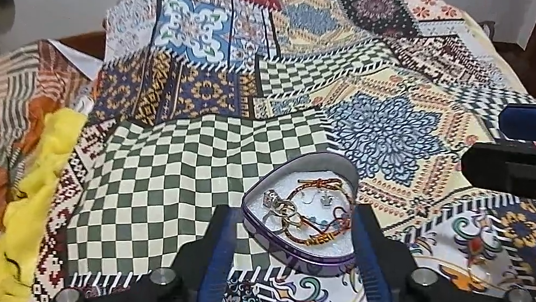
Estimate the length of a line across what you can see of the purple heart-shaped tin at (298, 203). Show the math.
Physical size: about 9.6 cm
Edge pixels: (294, 269), (302, 155)
Size in pixels = sqrt((302 - 294)^2 + (269 - 155)^2) = 114 px
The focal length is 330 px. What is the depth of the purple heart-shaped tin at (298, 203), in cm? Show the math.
Distance from the camera = focal length * physical size / size in pixels = 330 * 9.6 / 114 = 27.8 cm
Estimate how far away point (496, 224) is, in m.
0.234
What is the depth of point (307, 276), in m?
0.240
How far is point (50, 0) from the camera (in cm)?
108.7
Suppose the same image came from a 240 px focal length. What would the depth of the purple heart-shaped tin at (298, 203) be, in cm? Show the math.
Distance from the camera = focal length * physical size / size in pixels = 240 * 9.6 / 114 = 20.2 cm
